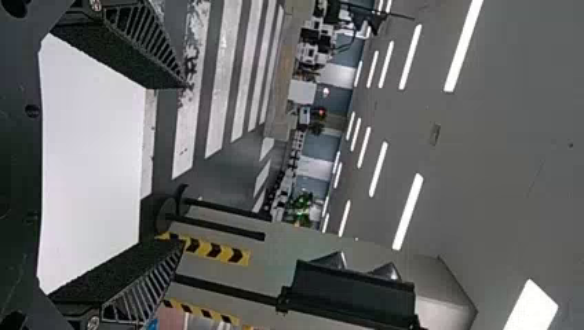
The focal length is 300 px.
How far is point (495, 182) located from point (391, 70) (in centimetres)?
548.1

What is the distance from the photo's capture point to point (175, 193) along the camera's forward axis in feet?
8.849

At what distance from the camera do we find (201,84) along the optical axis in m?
2.739

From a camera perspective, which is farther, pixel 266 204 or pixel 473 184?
pixel 266 204

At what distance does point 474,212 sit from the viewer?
8.845ft

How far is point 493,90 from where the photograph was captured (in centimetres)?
282.8

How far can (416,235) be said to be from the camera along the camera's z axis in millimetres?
3824

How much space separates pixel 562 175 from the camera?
1.860 meters

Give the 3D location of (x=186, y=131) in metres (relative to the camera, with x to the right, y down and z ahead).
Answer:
(-0.937, -0.288, 2.649)

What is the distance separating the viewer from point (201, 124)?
9.676 feet

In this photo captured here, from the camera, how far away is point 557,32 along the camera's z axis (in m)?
2.181

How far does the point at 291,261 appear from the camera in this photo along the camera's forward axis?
2568mm

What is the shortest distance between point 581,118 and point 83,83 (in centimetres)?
250.5

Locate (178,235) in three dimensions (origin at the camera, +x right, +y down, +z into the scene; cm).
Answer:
(-98.9, 63.0, 258.9)

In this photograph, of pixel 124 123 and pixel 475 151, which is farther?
pixel 475 151

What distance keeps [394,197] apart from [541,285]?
10.650 ft

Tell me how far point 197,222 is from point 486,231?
2.406 meters

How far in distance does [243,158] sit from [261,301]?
368.2cm

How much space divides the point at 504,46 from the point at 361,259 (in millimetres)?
2438

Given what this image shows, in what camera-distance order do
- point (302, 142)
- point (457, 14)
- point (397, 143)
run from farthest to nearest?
point (302, 142) > point (397, 143) > point (457, 14)

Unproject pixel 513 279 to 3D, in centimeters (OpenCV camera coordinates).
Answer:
(155.4, 82.1, 208.1)

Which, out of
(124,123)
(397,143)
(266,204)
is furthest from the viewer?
(266,204)

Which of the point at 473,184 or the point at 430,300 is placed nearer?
the point at 430,300
